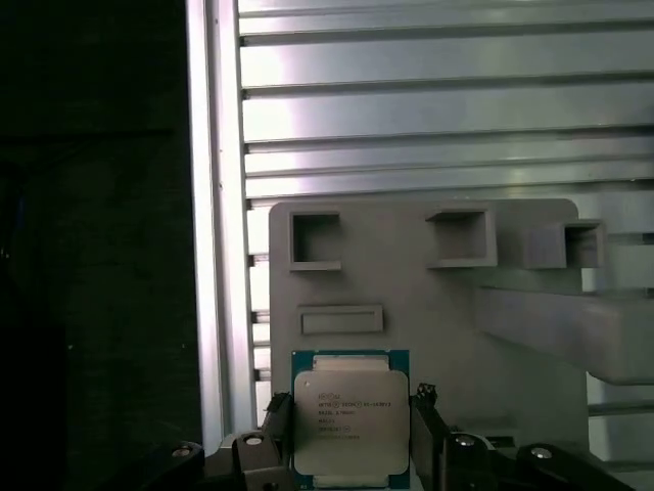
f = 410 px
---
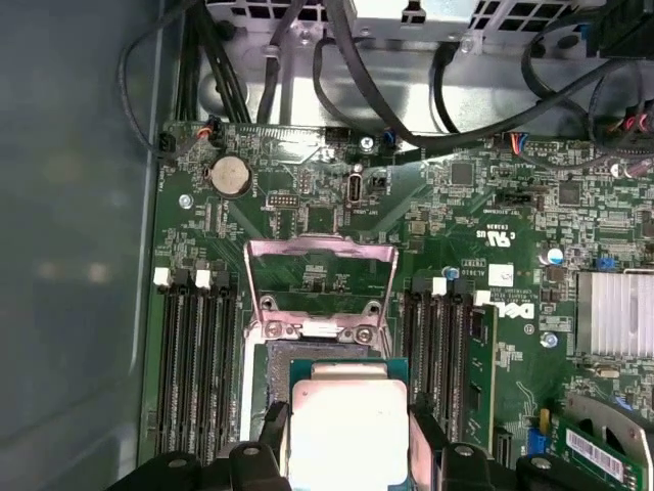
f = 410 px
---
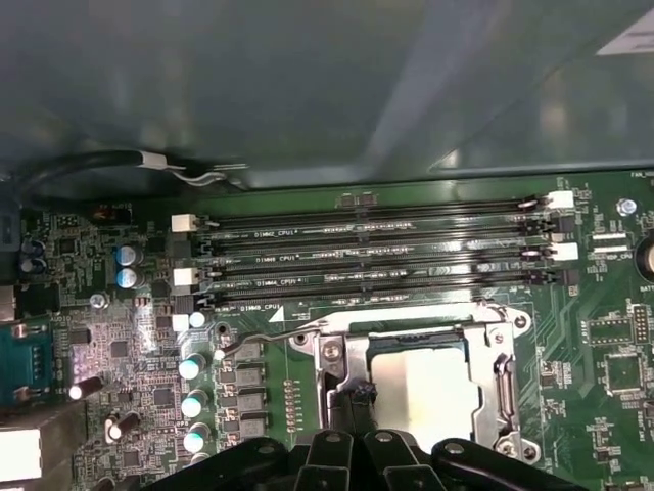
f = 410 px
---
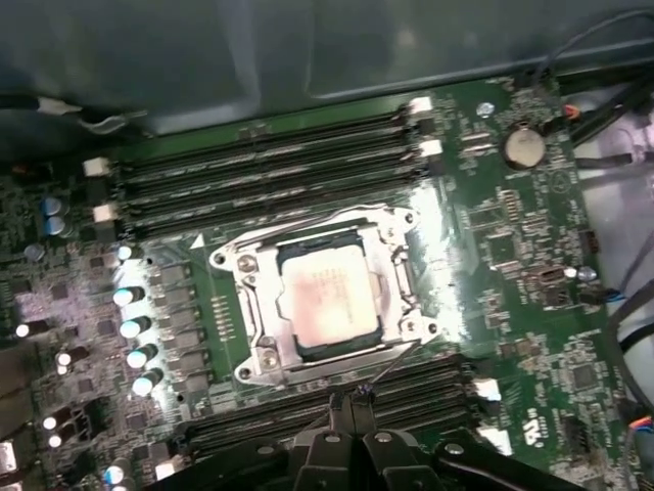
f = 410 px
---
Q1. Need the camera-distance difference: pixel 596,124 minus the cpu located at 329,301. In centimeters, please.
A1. 3.3 cm

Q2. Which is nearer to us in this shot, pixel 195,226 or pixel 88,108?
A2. pixel 88,108

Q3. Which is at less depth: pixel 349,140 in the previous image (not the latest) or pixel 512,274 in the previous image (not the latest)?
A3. pixel 349,140 in the previous image (not the latest)

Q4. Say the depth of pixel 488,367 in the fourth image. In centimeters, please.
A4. 18.8 cm

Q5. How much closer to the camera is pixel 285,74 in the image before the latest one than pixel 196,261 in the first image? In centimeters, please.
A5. 20.3 cm

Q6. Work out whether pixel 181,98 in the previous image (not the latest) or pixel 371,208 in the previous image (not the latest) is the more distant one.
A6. pixel 371,208 in the previous image (not the latest)

